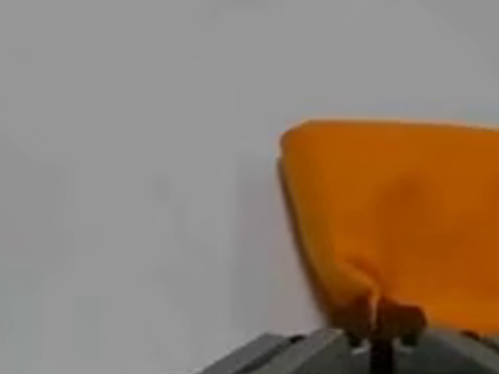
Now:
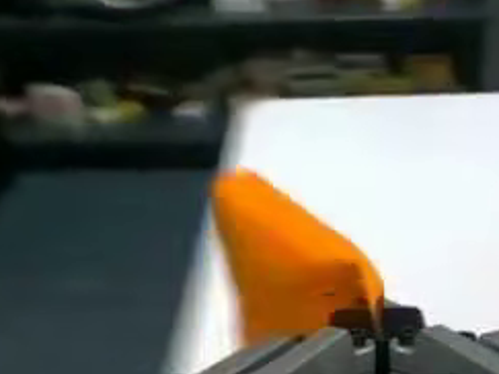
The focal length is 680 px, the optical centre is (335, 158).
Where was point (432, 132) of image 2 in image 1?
out of view
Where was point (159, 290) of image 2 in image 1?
out of view
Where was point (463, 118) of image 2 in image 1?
out of view
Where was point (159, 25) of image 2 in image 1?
out of view
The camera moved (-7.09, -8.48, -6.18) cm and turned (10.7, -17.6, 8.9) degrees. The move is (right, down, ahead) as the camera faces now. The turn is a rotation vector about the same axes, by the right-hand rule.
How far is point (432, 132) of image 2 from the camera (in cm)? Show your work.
Same point in image 1: out of view, so can't triangulate
Depth by eye ≈ 58.6 cm
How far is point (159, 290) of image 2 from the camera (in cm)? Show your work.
Same point in image 1: out of view, so can't triangulate
Depth by eye ≈ 157.4 cm
